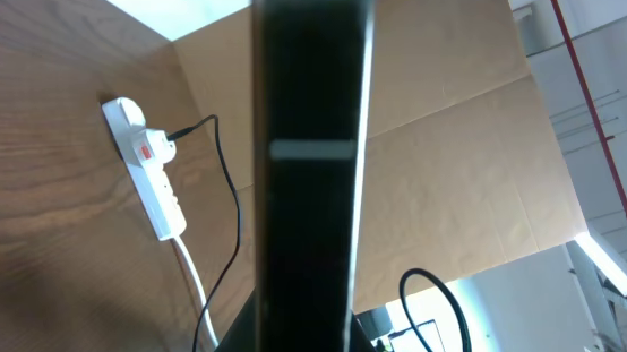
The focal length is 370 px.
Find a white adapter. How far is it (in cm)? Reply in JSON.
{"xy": [148, 151], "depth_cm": 48.6}
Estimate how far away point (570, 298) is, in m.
3.231
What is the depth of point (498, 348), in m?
3.321
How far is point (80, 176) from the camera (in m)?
0.404
